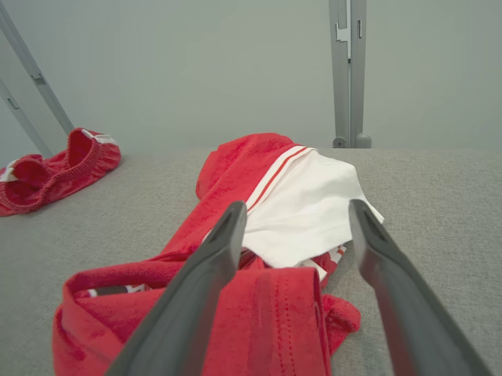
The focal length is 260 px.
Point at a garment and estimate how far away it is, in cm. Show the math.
Position in the image: (37, 180)
Edges: (26, 155), (50, 202)
Apparent size = √((50 − 26)² + (202 − 155)²) = 53 px
Actual size ≈ 7.1 cm
Depth = focal length × actual size ÷ apparent size = 260 × 7.1 ÷ 53 = 34.8 cm
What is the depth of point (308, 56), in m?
0.603
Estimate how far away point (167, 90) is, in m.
0.752
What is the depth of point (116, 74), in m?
0.764
